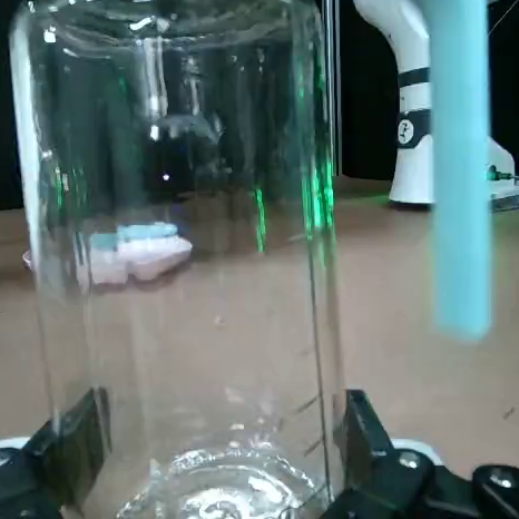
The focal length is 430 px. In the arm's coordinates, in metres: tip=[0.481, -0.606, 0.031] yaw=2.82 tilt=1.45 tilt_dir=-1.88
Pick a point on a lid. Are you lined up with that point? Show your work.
Lid: pixel (458, 163)
Going straight down, the gripper lands at: (232, 475)
Offset right in the picture ≈ 0.080 m
Offset up in the picture ≈ -0.004 m
Picture right, in the arm's axes = (cos(yaw), sin(yaw)) = (cos(2.82), sin(2.82)) = (-0.949, 0.316)
Picture up, in the arm's axes = (-sin(yaw), cos(yaw)) = (-0.316, -0.949)
Move = offset right · picture right + offset up · picture up = 0.080 · (-0.949, 0.316) + (-0.004) · (-0.316, -0.949) = (-0.075, 0.029) m
Target = tip + move = (0.481, -0.606) + (-0.075, 0.029) = (0.406, -0.577) m
Length of the move = √((-0.075)² + 0.029²) = 0.080 m
Lined up (within 0.02 m)? 0.080 ≥ 0.02, so no
